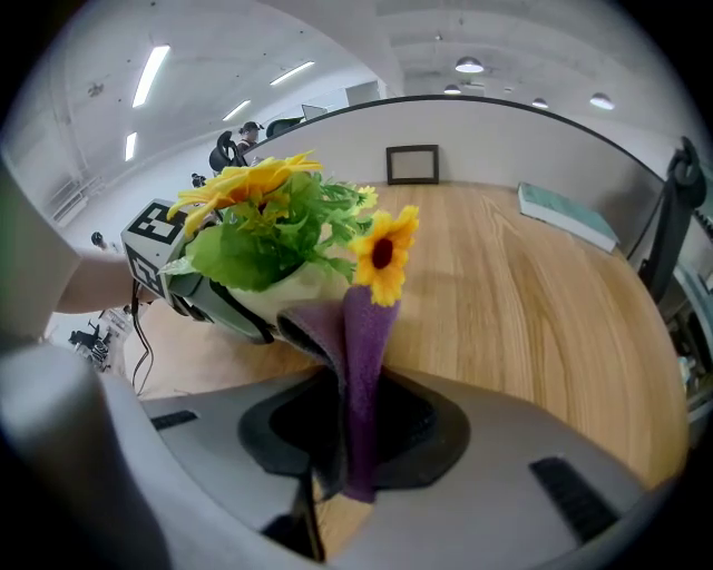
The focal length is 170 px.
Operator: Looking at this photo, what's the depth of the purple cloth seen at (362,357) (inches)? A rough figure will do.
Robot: Around 3 in.
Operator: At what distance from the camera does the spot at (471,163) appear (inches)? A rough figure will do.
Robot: Depth: 14 in.
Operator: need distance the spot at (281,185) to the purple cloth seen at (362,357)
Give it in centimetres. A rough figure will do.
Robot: Somewhere around 12 cm.
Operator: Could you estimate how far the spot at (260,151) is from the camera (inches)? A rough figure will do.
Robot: That's 21 in.
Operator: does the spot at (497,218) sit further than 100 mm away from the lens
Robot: yes
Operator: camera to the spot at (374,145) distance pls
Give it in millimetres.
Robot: Its depth is about 429 mm.
